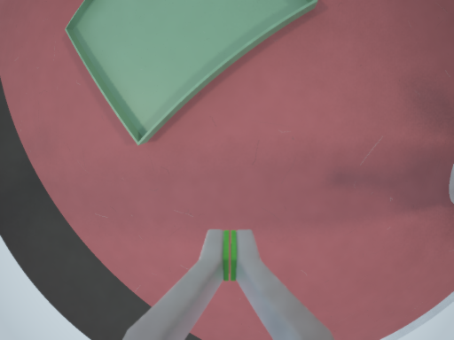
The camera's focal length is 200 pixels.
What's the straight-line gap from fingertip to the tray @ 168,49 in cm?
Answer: 16.0
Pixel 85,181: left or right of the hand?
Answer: left
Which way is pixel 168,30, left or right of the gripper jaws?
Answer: left
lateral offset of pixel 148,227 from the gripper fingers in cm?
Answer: left: 9.8
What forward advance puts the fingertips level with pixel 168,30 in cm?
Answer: 10.4
